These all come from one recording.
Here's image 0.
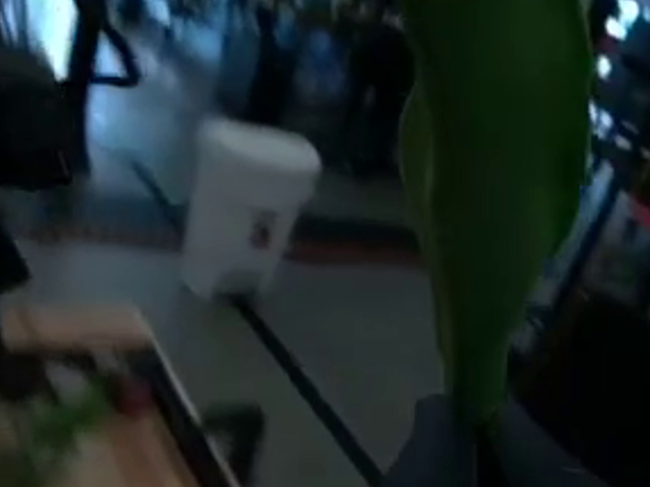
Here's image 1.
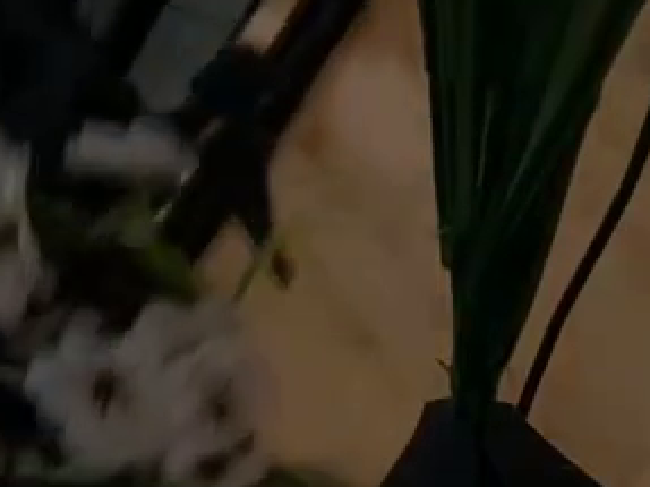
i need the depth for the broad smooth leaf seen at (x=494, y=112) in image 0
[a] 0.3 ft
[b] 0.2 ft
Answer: a
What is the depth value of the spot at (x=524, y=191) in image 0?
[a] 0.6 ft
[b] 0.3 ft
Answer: b
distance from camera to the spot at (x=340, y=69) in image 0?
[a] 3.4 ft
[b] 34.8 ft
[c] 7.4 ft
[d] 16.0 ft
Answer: d
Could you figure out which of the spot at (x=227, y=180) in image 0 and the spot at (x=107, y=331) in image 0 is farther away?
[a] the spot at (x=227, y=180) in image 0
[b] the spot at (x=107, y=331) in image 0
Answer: a
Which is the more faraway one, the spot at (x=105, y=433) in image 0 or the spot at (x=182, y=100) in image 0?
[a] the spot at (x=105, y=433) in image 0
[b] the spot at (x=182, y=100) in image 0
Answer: b
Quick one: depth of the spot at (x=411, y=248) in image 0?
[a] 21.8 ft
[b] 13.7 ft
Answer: b
